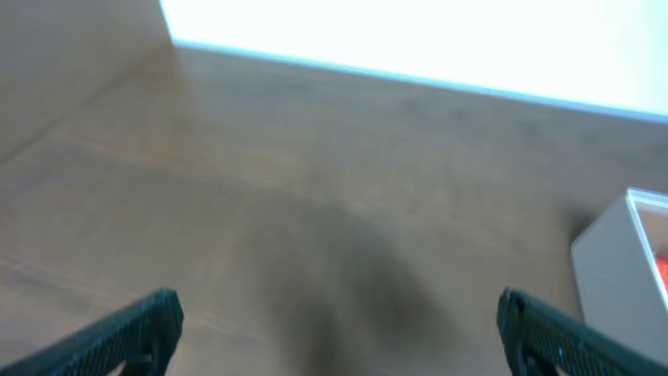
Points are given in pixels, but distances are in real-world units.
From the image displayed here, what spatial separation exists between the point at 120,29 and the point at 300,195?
473 mm

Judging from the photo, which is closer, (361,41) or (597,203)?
(597,203)

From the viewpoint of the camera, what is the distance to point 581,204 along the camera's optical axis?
17.61 inches

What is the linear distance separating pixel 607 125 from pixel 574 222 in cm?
26.1

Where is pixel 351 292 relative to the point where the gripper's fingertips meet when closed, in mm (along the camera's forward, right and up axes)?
(258, 16, -75)

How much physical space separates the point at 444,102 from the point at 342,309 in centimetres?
41.9

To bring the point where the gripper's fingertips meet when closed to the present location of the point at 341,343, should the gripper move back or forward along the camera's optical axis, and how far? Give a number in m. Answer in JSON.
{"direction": "forward", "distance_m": 0.224}

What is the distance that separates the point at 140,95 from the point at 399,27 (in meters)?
0.467

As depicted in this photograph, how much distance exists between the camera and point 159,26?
682 mm

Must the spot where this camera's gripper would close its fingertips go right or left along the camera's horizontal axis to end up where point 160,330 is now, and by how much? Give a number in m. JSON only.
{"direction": "left", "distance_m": 0.044}

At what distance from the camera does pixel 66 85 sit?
528 millimetres

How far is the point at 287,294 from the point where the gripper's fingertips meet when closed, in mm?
271

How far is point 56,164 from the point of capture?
0.470 m

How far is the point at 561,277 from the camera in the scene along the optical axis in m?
0.373

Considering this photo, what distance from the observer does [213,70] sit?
2.154 feet

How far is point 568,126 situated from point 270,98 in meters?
0.509

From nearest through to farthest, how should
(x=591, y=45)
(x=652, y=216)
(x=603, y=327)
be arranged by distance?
1. (x=603, y=327)
2. (x=652, y=216)
3. (x=591, y=45)

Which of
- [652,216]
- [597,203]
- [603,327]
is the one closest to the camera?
[603,327]

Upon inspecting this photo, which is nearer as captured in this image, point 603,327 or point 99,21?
point 603,327

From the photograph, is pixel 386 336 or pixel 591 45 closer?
pixel 386 336

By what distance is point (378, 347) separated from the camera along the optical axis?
1.043ft

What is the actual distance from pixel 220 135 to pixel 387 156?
0.258 m

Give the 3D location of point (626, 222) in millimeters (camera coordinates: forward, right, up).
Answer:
(306, 265, -32)

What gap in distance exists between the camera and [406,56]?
613 mm

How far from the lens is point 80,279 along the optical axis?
13.97 inches

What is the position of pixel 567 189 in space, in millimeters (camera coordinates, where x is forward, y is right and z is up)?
(466, 320, -2)

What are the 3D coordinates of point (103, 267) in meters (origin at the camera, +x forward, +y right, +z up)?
(0.364, -0.252, -0.086)
